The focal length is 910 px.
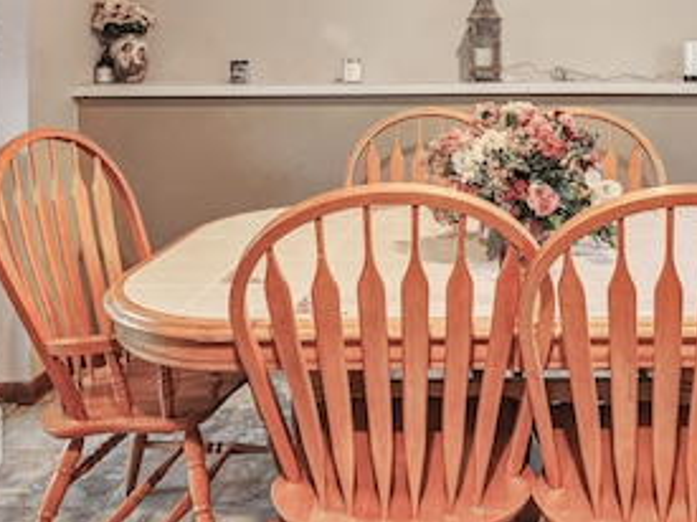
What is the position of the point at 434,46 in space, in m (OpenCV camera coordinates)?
(0.36, -0.89, 3.73)

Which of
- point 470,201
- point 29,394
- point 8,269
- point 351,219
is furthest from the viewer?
point 29,394

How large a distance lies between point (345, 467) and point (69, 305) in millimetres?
1005

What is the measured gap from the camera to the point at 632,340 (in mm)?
1398

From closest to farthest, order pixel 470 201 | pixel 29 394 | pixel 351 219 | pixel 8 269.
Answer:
1. pixel 470 201
2. pixel 8 269
3. pixel 351 219
4. pixel 29 394

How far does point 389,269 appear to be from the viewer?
6.41 feet

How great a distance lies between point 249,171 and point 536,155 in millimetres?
2094

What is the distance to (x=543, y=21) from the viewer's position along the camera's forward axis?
3.62 m

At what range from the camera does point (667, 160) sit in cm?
350

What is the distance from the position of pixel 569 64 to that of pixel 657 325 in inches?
97.6

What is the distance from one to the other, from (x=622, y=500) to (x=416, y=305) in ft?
1.49

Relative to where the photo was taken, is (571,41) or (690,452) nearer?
(690,452)

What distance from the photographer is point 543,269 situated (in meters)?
1.34

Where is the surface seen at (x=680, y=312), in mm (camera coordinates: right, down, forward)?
(509, 83, 1358)

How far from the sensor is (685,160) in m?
3.48

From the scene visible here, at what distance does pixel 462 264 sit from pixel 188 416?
2.75 ft

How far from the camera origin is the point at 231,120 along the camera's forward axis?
379 cm

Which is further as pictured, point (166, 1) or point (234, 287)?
point (166, 1)

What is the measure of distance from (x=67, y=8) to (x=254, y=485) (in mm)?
1960

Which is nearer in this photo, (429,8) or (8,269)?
(8,269)

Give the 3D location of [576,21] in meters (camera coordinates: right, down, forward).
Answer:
(0.93, -0.99, 3.60)

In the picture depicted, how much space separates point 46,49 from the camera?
11.3ft

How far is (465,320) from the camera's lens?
1.46m
